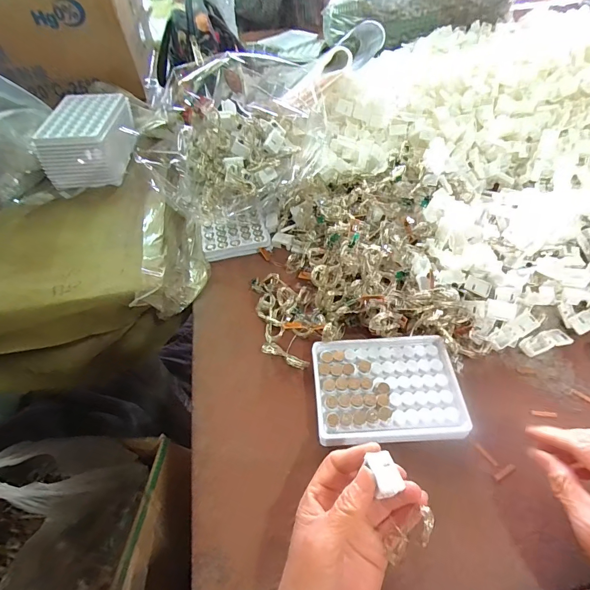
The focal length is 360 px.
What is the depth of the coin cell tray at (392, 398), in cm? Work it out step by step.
Endpoints: (315, 392), (462, 392)
True span ≈ 14.1 cm
Span in pixels = 462 − 315 = 147 px
Distance from the camera = focal length × true span ÷ span in pixels = 360 × 14.1 ÷ 147 = 34.5 cm
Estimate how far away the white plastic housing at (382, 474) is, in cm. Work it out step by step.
Endpoints: (376, 452), (392, 497)
True span ≈ 3.3 cm
Span in pixels = √((392 − 376)² + (497 − 452)²) = 48 px
Distance from the camera = focal length × true span ÷ span in pixels = 360 × 3.3 ÷ 48 = 24.8 cm
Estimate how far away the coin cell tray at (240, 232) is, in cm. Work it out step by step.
Endpoints: (202, 249), (267, 229)
True span ≈ 9.4 cm
Span in pixels = √((267 − 202)² + (249 − 229)²) = 68 px
Distance from the camera = focal length × true span ÷ span in pixels = 360 × 9.4 ÷ 68 = 49.8 cm
